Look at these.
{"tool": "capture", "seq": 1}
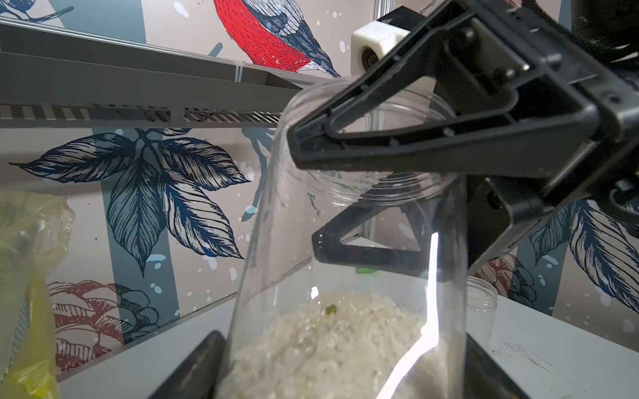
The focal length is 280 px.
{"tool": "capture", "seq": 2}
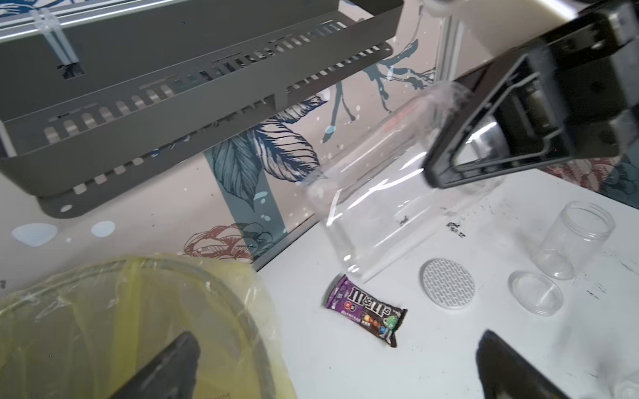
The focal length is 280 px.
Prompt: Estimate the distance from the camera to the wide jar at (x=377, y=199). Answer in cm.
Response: 16.3 cm

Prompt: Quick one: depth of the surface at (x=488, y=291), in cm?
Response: 46.9 cm

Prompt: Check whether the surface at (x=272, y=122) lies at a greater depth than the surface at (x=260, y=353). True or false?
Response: True

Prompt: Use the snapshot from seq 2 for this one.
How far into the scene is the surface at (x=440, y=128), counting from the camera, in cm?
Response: 16.4 cm

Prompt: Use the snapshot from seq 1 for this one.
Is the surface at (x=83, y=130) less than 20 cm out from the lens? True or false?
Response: False

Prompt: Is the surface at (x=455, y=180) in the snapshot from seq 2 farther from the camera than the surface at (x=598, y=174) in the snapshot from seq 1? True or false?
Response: True

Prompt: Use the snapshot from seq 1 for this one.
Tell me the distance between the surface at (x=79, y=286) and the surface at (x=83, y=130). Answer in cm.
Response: 21.8 cm

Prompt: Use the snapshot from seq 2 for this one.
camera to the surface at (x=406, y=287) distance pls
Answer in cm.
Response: 49.3 cm

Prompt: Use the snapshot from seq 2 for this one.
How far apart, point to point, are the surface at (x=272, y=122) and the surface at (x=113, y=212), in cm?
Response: 25.7 cm

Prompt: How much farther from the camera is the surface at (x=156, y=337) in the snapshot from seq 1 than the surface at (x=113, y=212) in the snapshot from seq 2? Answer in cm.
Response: 10.2 cm

